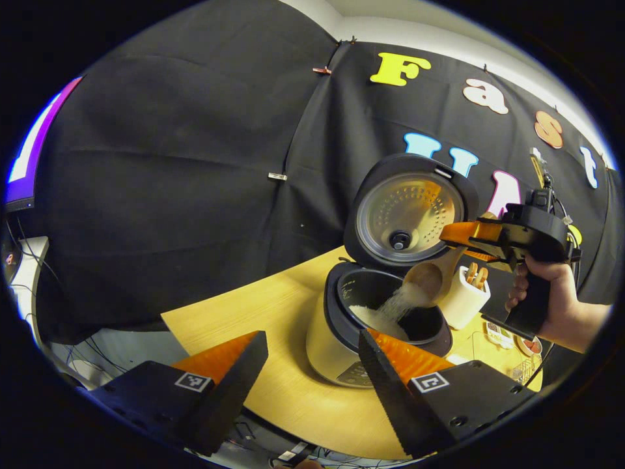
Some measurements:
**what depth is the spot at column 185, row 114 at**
476 millimeters

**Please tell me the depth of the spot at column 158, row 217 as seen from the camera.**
568 millimeters

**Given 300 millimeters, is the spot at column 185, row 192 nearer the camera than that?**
Nope

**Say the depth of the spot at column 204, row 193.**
693 millimeters

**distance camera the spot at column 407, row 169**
291 millimeters

